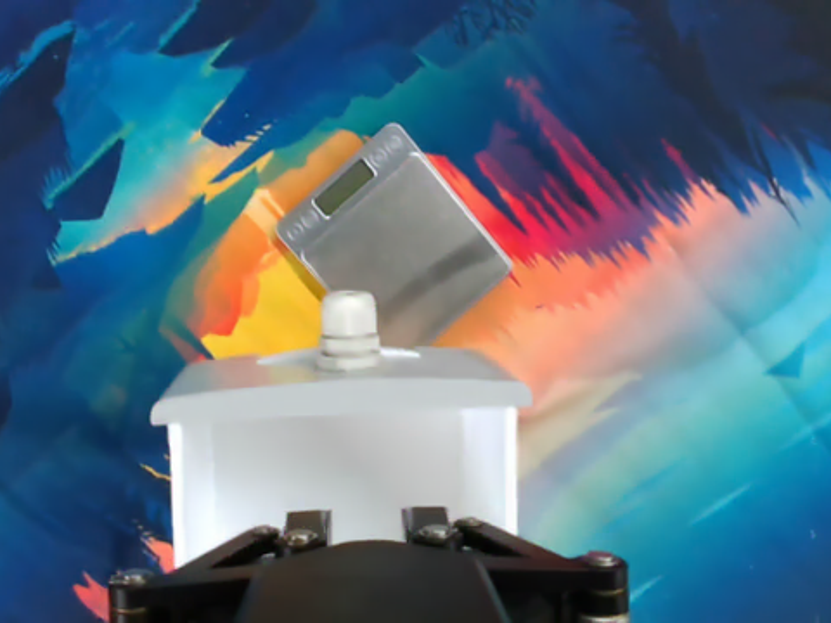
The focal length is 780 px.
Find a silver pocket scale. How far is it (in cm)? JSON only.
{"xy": [385, 234], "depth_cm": 52.3}
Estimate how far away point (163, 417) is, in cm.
35.0
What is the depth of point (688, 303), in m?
0.571
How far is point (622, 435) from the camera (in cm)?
58.4
